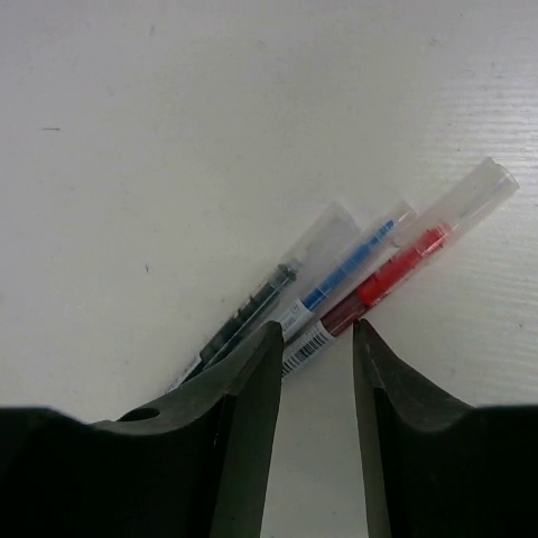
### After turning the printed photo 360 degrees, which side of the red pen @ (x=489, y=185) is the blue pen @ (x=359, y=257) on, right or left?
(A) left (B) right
A

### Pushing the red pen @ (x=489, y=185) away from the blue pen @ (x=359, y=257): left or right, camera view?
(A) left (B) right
B

